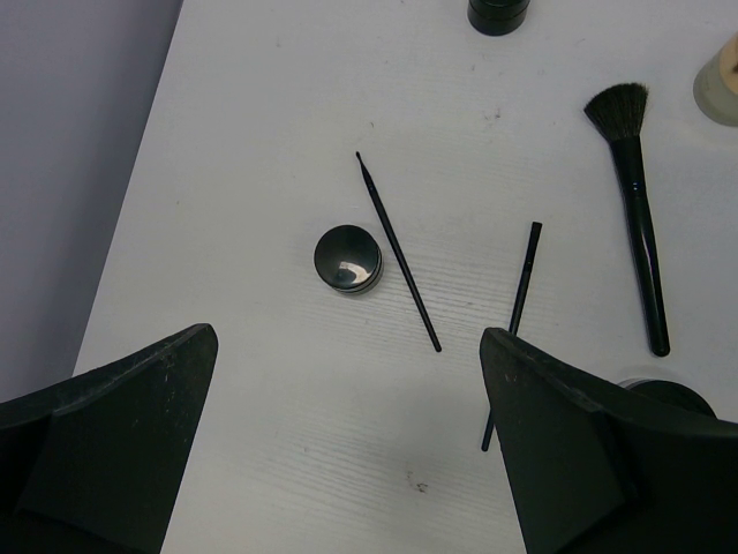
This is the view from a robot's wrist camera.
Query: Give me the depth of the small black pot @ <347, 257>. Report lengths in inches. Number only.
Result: 12.0
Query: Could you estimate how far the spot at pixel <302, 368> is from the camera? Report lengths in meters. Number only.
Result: 0.330
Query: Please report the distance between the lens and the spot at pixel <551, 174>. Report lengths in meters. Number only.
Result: 0.325
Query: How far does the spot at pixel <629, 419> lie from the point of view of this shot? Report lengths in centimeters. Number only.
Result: 7.2
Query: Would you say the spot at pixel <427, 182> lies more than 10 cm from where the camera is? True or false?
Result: True
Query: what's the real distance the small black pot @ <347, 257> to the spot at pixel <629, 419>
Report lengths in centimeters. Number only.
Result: 24.3
